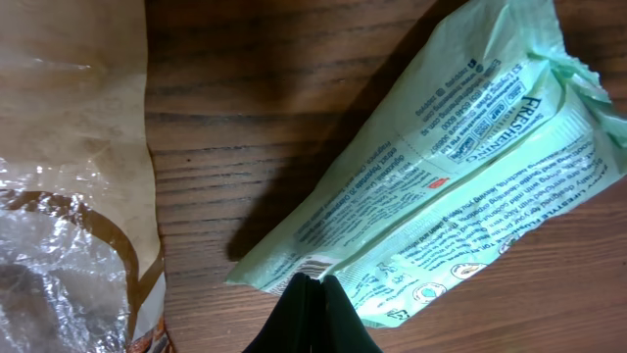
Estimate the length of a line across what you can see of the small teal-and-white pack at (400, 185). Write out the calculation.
Physical span ≈ 10.9 cm
Edges: (251, 284), (583, 64)
Apparent span = √((583 − 251)² + (284 − 64)²) = 398 px
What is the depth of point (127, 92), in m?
0.081
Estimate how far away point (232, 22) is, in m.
0.078
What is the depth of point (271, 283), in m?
0.110
